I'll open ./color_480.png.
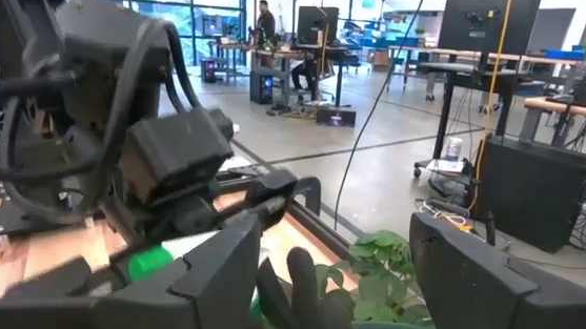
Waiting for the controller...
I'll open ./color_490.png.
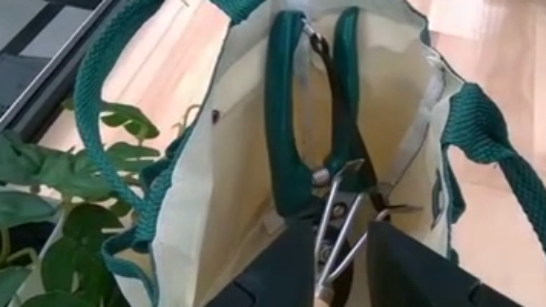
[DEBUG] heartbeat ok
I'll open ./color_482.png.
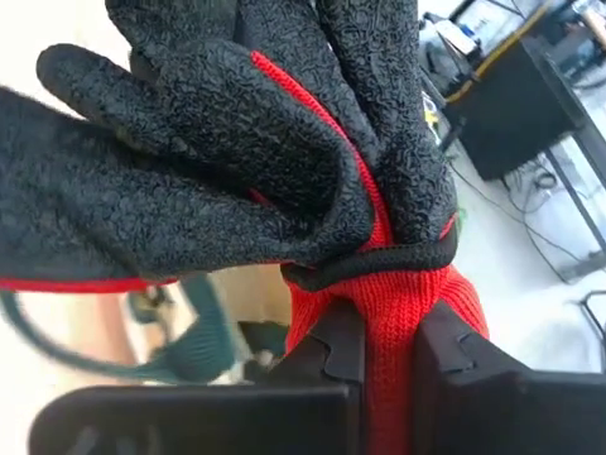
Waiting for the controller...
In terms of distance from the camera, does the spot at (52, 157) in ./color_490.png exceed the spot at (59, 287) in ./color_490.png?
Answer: Yes.
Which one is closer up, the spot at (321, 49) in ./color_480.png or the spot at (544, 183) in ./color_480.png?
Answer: spot at (544, 183) in ./color_480.png
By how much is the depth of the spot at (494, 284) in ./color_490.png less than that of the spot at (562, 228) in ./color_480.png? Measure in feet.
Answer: 5.2
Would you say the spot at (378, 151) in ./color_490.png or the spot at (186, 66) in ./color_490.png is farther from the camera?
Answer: spot at (186, 66) in ./color_490.png
